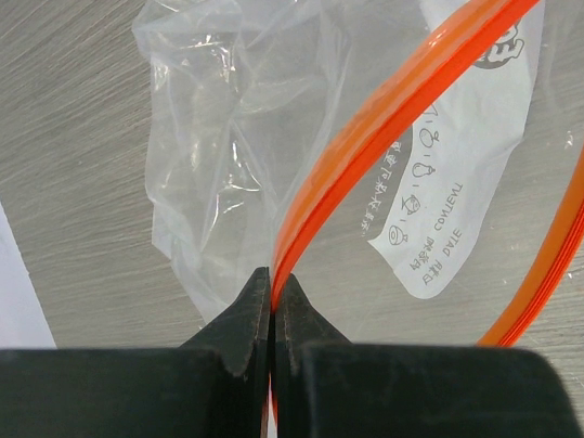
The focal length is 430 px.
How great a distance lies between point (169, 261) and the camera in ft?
1.232

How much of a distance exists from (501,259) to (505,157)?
0.063 m

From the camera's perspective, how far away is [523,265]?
26.1cm

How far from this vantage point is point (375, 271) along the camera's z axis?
301 millimetres

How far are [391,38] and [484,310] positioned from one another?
0.182m

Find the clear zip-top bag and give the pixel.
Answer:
(223,129)

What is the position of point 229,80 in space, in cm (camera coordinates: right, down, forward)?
(-4.6, -10.1, 31.2)

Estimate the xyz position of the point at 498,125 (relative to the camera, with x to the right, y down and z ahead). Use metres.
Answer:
(0.120, -0.054, 0.251)

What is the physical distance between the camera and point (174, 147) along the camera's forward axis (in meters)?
0.345

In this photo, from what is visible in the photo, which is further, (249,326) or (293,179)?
(293,179)

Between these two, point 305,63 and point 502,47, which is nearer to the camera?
point 502,47

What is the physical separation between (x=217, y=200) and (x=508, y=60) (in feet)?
0.713

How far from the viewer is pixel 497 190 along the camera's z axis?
0.259 meters

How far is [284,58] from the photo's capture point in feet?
0.963

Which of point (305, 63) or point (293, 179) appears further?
point (293, 179)

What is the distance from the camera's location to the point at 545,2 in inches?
9.07

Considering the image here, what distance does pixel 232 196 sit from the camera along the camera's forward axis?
332 millimetres

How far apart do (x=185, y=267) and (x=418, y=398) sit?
35.0cm
